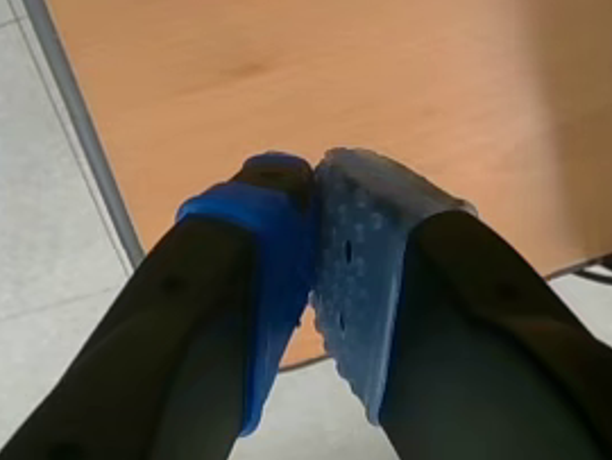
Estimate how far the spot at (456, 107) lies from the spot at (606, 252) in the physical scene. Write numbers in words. thirteen centimetres
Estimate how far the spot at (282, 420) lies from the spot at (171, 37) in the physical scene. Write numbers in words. one hundred thirty-two centimetres
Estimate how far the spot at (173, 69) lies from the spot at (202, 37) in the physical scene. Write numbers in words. two centimetres
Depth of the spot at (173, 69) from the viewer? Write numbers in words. thirty-five centimetres
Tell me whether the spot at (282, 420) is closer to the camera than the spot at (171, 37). no
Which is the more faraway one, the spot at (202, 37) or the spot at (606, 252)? the spot at (606, 252)
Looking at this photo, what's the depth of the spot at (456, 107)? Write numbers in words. thirty-nine centimetres
